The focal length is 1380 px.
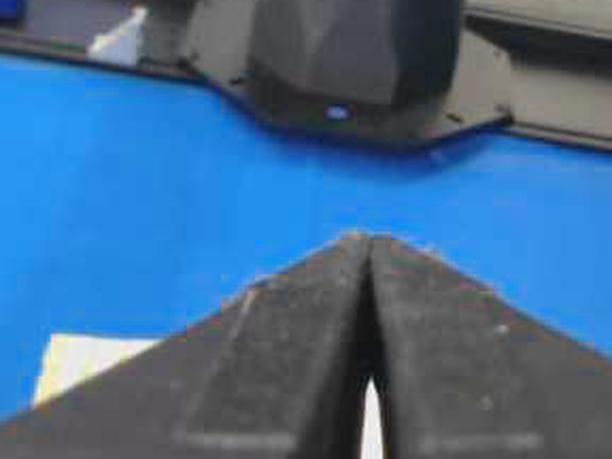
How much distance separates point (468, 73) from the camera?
752 mm

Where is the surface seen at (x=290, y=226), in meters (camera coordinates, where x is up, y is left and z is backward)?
(0.001, 0.007, -0.634)

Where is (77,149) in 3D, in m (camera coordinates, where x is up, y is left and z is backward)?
(0.038, 0.109, -0.669)

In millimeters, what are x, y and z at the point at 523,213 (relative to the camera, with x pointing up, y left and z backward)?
(8, -107, -674)

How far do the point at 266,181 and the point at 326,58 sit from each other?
7.1 cm

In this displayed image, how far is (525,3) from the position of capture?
915mm

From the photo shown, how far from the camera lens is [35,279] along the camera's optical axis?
580 mm

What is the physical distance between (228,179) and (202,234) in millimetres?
50

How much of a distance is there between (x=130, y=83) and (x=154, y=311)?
0.198 metres

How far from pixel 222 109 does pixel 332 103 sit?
0.062 meters

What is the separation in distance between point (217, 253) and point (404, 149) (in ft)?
0.424

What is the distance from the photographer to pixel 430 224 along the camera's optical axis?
65.3 cm

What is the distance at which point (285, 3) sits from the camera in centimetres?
68.8

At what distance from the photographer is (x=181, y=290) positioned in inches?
22.96

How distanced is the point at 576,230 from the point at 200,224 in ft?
0.603

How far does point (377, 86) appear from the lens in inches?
27.16

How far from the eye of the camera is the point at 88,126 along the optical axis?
0.690 meters

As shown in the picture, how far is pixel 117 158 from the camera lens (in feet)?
2.190
